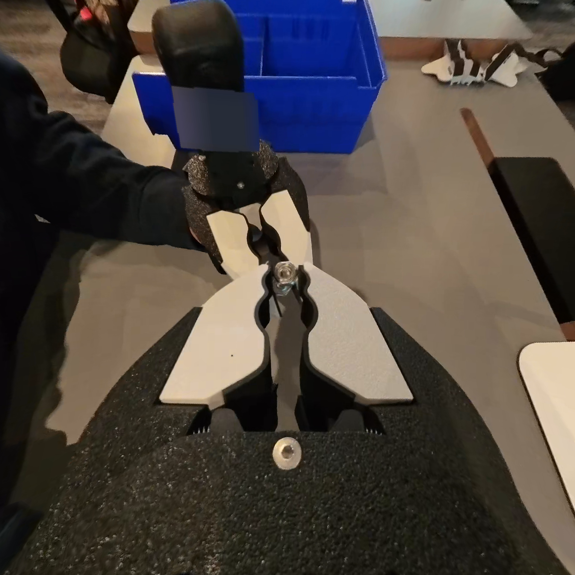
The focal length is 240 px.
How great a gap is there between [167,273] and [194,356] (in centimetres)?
23.7

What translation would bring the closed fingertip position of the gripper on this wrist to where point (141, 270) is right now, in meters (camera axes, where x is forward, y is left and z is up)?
(0.139, 0.170, 0.009)

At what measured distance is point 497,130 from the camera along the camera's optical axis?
39.3 centimetres

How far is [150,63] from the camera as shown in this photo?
44.4 centimetres

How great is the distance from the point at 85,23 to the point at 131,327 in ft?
4.294

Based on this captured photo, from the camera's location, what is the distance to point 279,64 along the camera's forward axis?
0.414m

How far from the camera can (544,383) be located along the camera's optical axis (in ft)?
0.782

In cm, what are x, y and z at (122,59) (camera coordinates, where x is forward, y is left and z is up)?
(79.9, 54.8, 75.6)

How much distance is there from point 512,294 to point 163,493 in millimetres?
370

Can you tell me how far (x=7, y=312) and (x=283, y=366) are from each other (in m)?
0.277

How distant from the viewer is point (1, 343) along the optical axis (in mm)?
234

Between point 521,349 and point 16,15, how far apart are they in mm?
3474

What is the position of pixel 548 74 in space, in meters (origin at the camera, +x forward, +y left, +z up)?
(1.505, -1.628, 1.328)

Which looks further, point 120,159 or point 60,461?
point 120,159

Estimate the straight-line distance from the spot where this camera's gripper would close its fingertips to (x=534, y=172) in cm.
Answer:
45.3

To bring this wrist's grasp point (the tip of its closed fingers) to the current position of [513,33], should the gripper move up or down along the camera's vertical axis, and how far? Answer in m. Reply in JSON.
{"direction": "up", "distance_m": 0.471}

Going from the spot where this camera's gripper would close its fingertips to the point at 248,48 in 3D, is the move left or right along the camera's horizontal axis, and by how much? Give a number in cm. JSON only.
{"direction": "left", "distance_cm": 6.4}

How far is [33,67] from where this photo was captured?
155.9cm

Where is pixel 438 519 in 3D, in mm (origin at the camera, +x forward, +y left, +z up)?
(40, -25, -39)

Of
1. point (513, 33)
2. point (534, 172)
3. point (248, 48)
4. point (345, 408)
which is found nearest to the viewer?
point (345, 408)

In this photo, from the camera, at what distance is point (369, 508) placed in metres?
0.041

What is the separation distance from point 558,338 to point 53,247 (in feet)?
1.913

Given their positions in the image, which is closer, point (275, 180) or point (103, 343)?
point (275, 180)

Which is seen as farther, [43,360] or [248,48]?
[248,48]

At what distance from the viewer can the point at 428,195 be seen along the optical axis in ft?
1.101

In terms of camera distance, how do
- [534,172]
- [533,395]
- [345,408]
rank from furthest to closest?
[534,172]
[533,395]
[345,408]

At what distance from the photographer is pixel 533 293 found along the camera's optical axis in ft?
0.920
